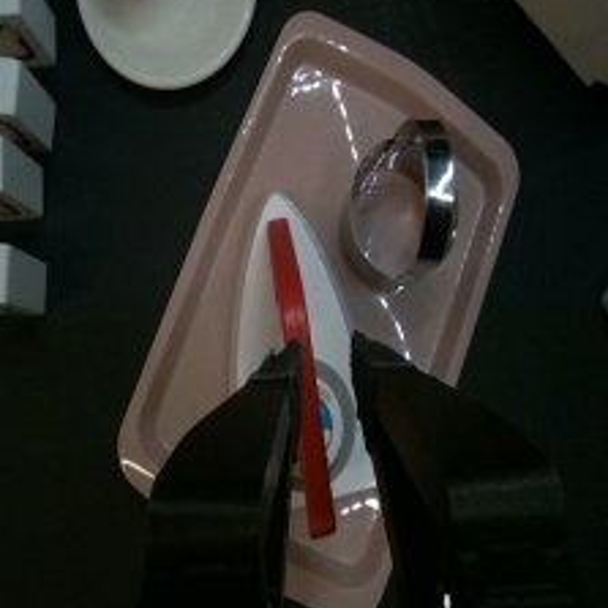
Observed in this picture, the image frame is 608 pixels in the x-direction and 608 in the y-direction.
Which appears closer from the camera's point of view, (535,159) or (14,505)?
(14,505)

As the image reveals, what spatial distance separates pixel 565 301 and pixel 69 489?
0.929 feet

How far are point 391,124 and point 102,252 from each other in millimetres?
172

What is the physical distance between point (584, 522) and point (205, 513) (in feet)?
0.804

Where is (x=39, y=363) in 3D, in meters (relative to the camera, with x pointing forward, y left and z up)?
(0.222, 0.137, -0.023)

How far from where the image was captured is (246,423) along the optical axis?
91 mm

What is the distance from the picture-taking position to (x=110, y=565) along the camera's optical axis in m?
0.213

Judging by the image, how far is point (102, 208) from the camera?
23.4 centimetres

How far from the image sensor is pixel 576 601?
6.5cm

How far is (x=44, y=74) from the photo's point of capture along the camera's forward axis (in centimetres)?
24.1

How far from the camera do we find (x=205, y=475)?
0.075 m

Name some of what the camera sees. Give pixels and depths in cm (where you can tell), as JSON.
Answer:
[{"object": "white plate", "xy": [175, 28], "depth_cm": 24.4}, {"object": "silver cup", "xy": [407, 203]}, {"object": "red handle", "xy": [290, 317]}, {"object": "pink tray", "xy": [216, 301], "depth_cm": 23.1}]

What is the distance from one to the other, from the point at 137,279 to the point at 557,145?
0.255 metres

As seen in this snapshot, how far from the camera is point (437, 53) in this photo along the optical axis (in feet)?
0.857

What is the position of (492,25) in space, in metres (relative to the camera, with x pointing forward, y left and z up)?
(0.267, -0.118, 0.131)

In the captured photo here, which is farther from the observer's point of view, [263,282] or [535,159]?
[535,159]

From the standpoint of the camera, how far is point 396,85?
242 mm
